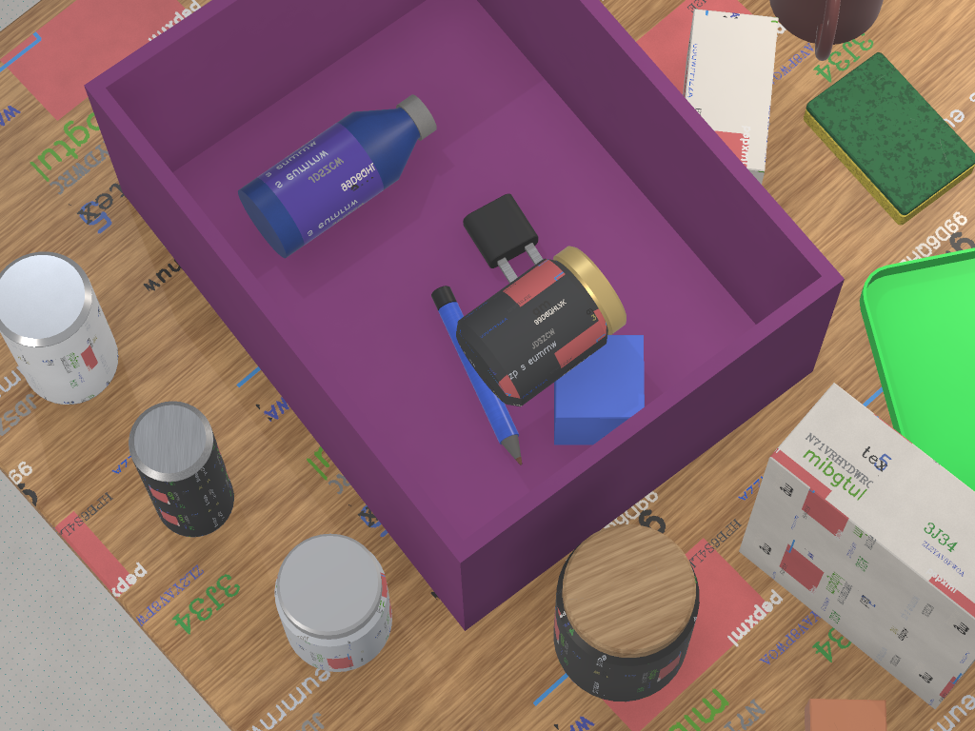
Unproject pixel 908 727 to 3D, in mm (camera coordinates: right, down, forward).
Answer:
(275, 236, 1610)

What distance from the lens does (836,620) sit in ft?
5.295

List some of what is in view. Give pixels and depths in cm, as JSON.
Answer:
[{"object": "sponge", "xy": [889, 138], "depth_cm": 172.7}, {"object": "plug", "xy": [502, 234], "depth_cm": 170.7}]

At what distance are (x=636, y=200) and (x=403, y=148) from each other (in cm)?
16.9

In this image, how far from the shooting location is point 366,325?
170.5cm

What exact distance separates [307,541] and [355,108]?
1.180 ft

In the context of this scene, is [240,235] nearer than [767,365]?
No

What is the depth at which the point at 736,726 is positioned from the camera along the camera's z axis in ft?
5.285

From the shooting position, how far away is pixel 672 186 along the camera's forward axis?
1.673 m

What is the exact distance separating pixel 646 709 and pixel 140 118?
51.6cm

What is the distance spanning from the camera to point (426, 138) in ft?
5.752

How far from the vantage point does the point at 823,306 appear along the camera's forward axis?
1555mm

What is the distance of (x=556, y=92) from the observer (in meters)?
1.765

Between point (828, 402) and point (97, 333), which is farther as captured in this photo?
point (97, 333)

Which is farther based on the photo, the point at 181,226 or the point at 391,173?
the point at 391,173

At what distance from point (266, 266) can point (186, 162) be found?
0.323 feet

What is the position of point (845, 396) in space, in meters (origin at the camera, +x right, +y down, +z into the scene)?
(0.213, 0.018, 1.468)

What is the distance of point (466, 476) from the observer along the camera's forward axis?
5.471ft
